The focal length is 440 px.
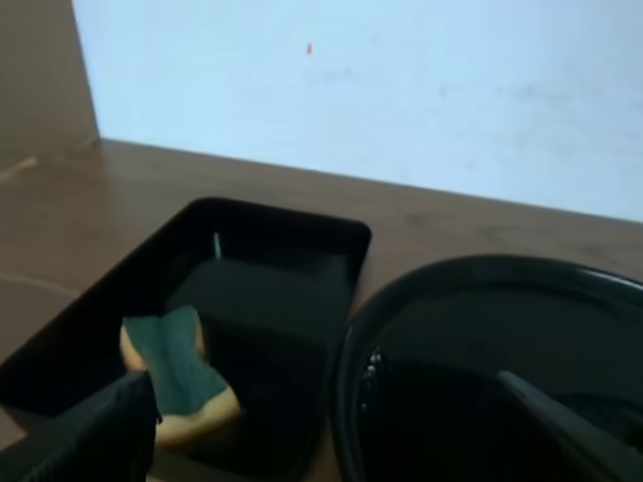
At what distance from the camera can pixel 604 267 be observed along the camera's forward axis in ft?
1.50

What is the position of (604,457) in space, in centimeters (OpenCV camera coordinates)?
(4.0, 3.1, 6.1)

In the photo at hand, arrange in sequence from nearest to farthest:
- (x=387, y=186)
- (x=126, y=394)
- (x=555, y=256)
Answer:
1. (x=126, y=394)
2. (x=555, y=256)
3. (x=387, y=186)

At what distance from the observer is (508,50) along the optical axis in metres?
0.49

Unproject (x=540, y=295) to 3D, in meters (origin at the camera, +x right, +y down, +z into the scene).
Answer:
(0.202, 0.050, 0.400)

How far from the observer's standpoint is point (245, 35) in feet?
1.80

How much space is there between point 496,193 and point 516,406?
54.3cm

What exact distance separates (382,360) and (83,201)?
41.0 cm

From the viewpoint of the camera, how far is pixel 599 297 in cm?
39.3

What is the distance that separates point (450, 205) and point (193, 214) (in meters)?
0.32

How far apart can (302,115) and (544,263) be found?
34.9 cm

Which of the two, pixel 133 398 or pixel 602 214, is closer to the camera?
pixel 133 398

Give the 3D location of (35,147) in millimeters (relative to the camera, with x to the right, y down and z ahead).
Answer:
(-401, -130, 603)

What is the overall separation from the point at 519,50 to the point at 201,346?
1.506 feet

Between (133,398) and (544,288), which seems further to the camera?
(544,288)

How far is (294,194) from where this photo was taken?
566mm

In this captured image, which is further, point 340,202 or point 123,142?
point 123,142

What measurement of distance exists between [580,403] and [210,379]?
0.25 meters

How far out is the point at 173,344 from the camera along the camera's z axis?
0.29 meters

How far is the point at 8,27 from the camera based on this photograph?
21.10 inches

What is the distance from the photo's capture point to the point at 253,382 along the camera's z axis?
1.000 feet

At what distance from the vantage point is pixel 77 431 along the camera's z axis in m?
0.07

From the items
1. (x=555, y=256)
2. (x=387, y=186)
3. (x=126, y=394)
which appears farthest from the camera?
(x=387, y=186)
